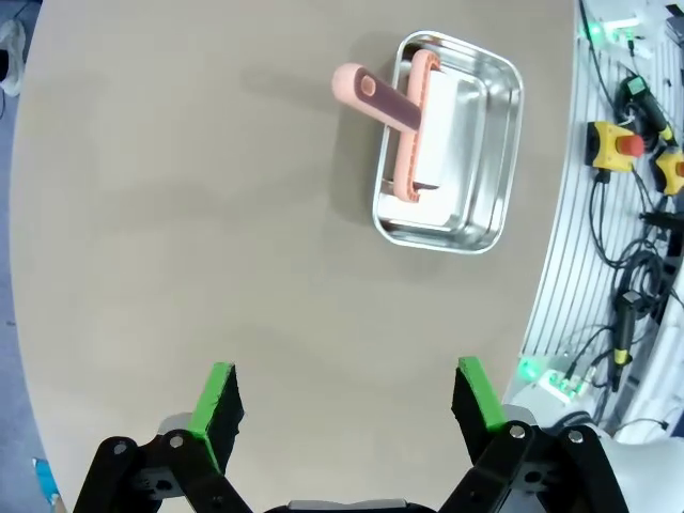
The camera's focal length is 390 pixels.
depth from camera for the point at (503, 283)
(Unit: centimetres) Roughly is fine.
41 centimetres
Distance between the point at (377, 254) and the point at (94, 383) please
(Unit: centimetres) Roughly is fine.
33 centimetres
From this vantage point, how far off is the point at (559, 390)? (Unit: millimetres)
591 millimetres
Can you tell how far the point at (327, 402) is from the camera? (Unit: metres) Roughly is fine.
0.40 metres
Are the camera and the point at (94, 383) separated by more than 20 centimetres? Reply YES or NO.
YES
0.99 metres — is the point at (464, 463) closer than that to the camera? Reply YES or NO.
YES
